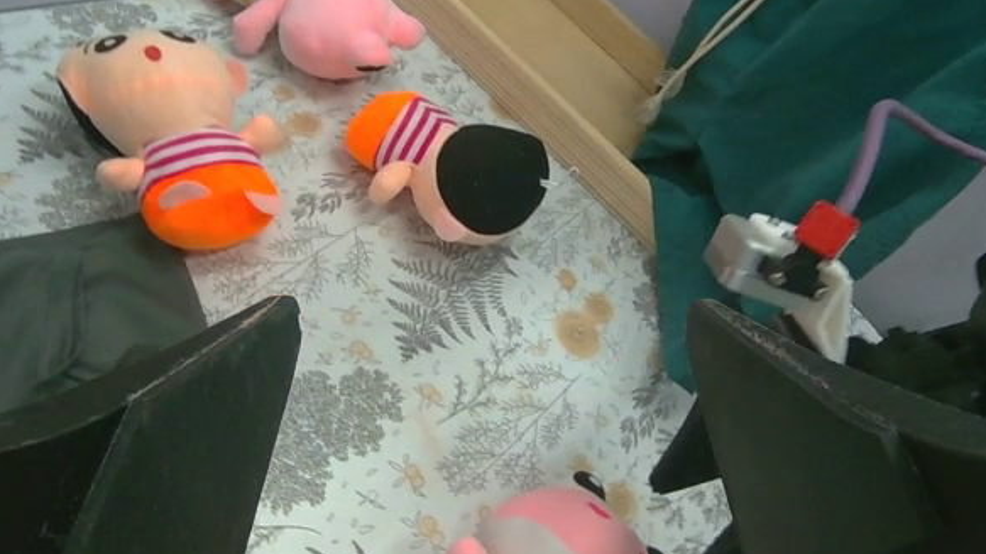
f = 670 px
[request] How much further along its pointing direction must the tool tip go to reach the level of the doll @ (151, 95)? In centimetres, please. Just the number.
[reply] 25.8
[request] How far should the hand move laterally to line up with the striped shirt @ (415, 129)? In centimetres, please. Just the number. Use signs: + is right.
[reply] -6.6
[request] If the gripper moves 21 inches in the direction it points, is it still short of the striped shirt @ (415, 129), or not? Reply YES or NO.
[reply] NO
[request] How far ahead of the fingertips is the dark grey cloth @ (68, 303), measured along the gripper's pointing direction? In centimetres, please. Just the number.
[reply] 14.2
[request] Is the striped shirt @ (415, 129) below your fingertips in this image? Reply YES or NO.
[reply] NO
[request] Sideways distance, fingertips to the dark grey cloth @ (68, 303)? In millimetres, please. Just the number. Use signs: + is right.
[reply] -264
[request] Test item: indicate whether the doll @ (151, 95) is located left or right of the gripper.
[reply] left
